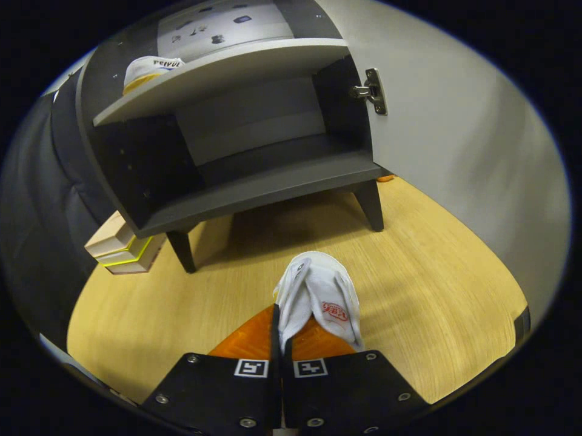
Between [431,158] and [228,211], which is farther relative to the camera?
[228,211]

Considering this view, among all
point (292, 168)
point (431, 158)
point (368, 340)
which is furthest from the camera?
point (292, 168)

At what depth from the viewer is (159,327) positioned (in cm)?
19.2

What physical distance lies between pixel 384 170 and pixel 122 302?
1.609ft

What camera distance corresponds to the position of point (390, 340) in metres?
0.146

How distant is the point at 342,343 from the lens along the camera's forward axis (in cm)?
8.5

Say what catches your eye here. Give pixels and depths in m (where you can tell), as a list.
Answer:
- wooden floor (430, 290): 0.180 m
- white shoe (319, 300)
- shoe cabinet (248, 175): 0.266 m

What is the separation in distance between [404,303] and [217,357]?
7.97 inches

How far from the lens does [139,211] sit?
8.00 inches

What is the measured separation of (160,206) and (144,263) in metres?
0.166

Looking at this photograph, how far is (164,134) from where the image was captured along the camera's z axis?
0.286 m

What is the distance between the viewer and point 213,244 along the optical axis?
336mm

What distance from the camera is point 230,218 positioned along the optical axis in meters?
0.396

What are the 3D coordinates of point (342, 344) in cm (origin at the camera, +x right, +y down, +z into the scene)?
(2.9, 7.7, 8.2)

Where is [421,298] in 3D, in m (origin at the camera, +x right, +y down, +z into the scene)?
(0.155, 0.104, 0.177)

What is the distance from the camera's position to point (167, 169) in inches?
11.39

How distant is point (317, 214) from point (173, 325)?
0.313 meters

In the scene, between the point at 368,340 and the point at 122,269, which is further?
the point at 122,269
